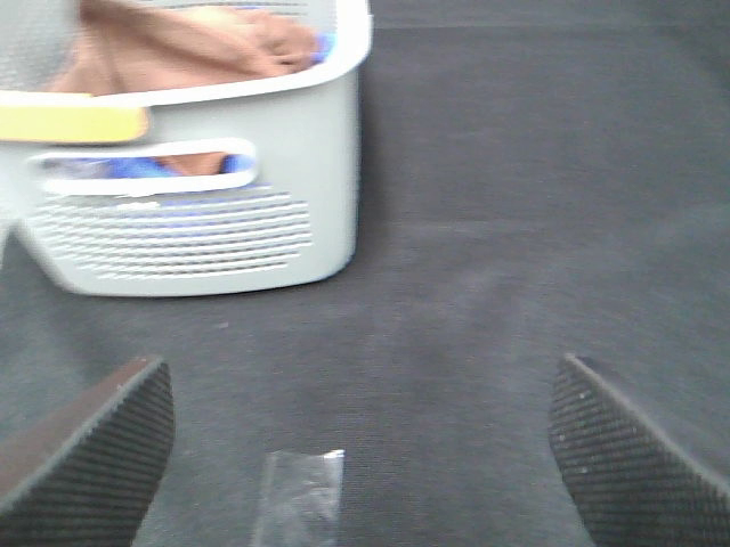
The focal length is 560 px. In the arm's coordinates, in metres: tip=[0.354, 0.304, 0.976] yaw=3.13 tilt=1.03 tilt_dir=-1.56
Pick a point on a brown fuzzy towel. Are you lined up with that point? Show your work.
Brown fuzzy towel: at (195, 51)
Where the gripper would land if it went straight down: below the picture
Gap right in the picture ≈ -0.131 m
Gap up in the picture ≈ 0.341 m
Picture right, in the arm's axes = (cos(yaw), sin(yaw)) = (cos(3.13), sin(3.13)) = (-1.000, 0.012)
Picture up, in the arm's axes = (-sin(yaw), cos(yaw)) = (-0.012, -1.000)
Move = gap right * picture right + gap up * picture up = -0.131 * (-1.000, 0.012) + 0.341 * (-0.012, -1.000) = (0.127, -0.343) m
Target = tip + move = (0.354, 0.304) + (0.127, -0.343) = (0.481, -0.039) m
Length of the move = sqrt(0.127^2 + (-0.343)^2) = 0.366 m
Lined up (within 0.02 m)? 0.366 >= 0.02, so no
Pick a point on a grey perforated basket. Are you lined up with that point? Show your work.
Grey perforated basket: at (195, 227)
Where the gripper would land if it went straight down: below the picture
Gap right in the picture ≈ -0.113 m
Gap up in the picture ≈ 0.193 m
Picture right, in the arm's axes = (cos(yaw), sin(yaw)) = (cos(3.13), sin(3.13)) = (-1.000, 0.012)
Picture up, in the arm's axes = (-sin(yaw), cos(yaw)) = (-0.012, -1.000)
Move = gap right * picture right + gap up * picture up = -0.113 * (-1.000, 0.012) + 0.193 * (-0.012, -1.000) = (0.111, -0.194) m
Target = tip + move = (0.354, 0.304) + (0.111, -0.194) = (0.465, 0.110) m
Length of the move = sqrt(0.111^2 + (-0.194)^2) = 0.224 m
Lined up (within 0.02 m)? 0.224 >= 0.02, so no
